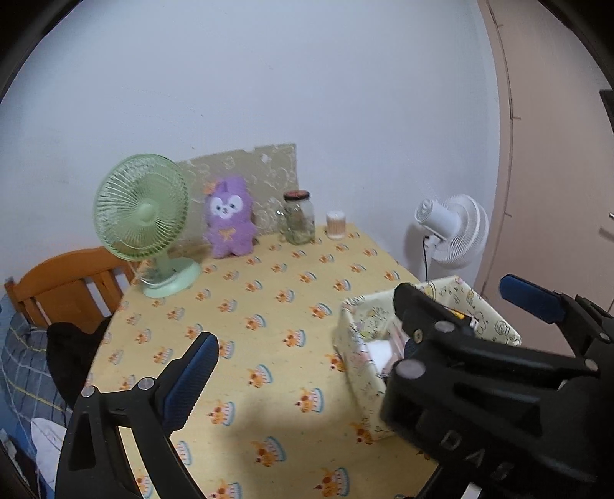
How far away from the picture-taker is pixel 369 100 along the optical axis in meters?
0.613

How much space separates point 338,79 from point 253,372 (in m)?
0.793

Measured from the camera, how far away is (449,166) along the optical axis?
81.3 centimetres

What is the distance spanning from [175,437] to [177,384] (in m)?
0.255

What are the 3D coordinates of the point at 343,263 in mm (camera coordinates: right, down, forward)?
(80, -13, 561)

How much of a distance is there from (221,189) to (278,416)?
1.880 ft

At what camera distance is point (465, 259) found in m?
0.678

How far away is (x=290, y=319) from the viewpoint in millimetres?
407

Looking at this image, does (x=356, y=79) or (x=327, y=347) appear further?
(x=356, y=79)

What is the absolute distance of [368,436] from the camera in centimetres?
21.8

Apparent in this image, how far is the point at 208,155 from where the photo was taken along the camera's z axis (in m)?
0.578

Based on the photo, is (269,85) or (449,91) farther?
(449,91)

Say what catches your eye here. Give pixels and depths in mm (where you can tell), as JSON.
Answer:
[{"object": "purple plush", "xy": [230, 221], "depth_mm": 589}, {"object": "wooden chair", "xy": [64, 283]}, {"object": "green desk fan", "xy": [143, 215], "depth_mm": 353}, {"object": "pale yellow cartoon-print fabric bin", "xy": [365, 387], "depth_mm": 211}, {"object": "small cotton-swab pot", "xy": [335, 225], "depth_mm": 667}, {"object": "glass jar", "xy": [299, 219]}]

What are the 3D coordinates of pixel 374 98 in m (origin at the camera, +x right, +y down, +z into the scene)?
(0.214, -0.561, 0.614)

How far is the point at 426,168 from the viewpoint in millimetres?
792

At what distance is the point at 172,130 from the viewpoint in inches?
19.75

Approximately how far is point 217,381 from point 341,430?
18.5 centimetres

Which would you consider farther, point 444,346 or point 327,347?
point 327,347
